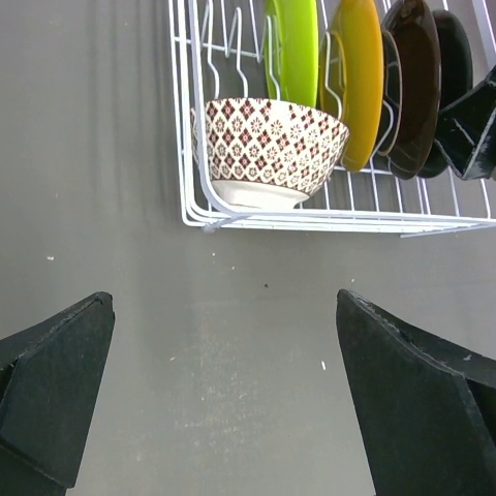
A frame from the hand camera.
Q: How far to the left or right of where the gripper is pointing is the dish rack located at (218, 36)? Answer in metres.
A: Left by 0.006m.
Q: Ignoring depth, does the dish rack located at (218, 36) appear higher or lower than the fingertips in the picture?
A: Higher.
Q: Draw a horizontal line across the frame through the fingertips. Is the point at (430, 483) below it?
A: Yes.
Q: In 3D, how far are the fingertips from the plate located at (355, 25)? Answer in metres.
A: 0.247m.
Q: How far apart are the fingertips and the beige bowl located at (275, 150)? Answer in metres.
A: 0.134m.
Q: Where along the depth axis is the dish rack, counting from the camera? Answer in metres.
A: 0.400m.
